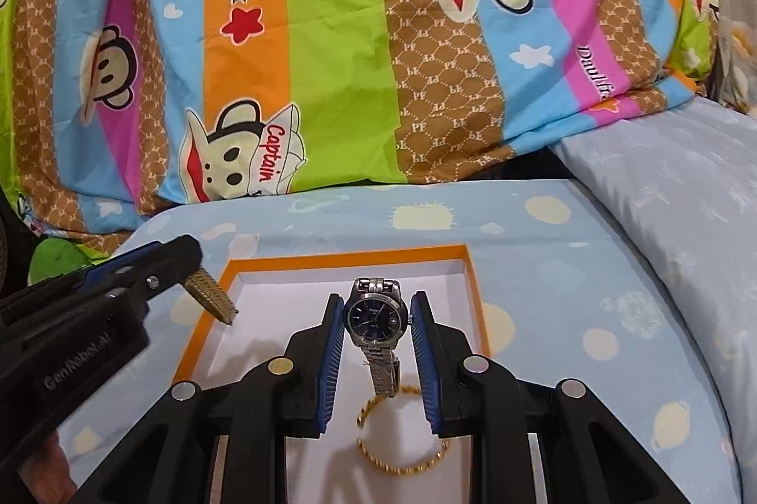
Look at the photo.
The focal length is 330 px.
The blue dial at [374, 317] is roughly 1.9 centimeters across.
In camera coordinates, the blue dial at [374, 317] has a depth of 11.1 centimeters.
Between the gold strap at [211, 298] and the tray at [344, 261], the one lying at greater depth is the tray.
